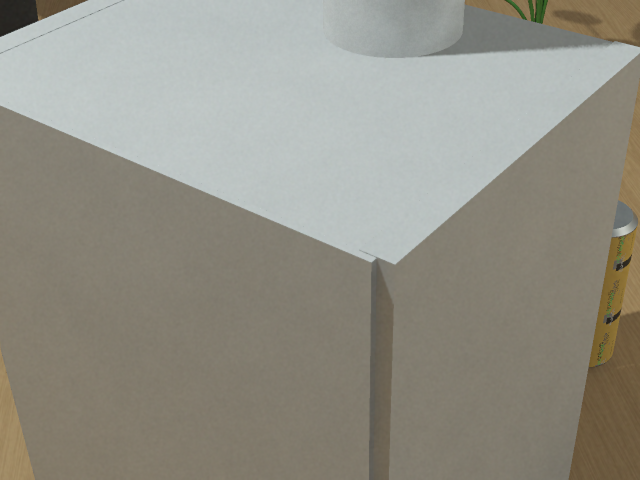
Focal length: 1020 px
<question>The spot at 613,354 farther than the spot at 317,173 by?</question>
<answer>15 in.</answer>
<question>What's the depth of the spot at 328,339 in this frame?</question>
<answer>16 in.</answer>
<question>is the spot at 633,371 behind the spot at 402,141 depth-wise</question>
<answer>Yes.</answer>
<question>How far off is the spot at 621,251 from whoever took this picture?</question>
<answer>29 in.</answer>
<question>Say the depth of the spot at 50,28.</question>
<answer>22 in.</answer>
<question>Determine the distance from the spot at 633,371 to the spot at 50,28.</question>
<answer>20 in.</answer>
